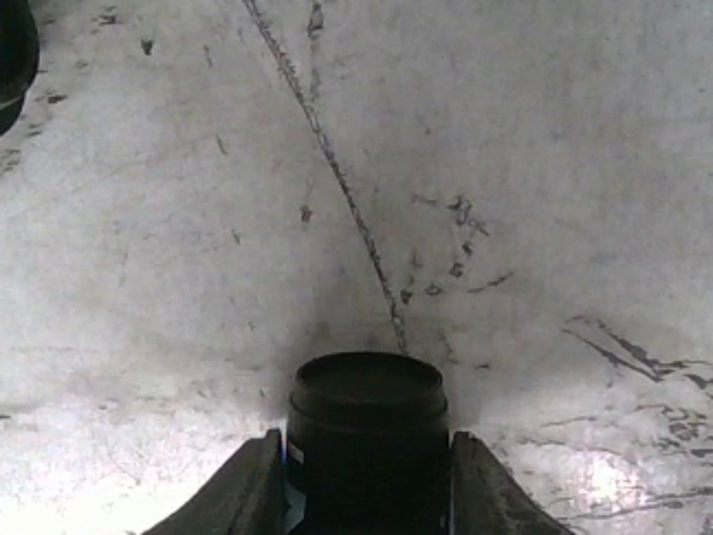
<question>Depth comparison between point (x=73, y=511) and point (x=20, y=75): which is farther?</question>
<answer>point (x=73, y=511)</answer>
<question>Tell me the distance from the camera to point (x=5, y=197). [centimeters]</question>
<answer>14.6</answer>
<question>What's the depth of point (x=694, y=142) in this frame? [centimeters]</question>
<answer>13.8</answer>
<question>Is point (x=251, y=333) at less than 10 cm from the camera?</question>
<answer>nope</answer>
<question>At what distance from the camera does point (x=375, y=170) appear? [centimeters]</question>
<answer>14.2</answer>
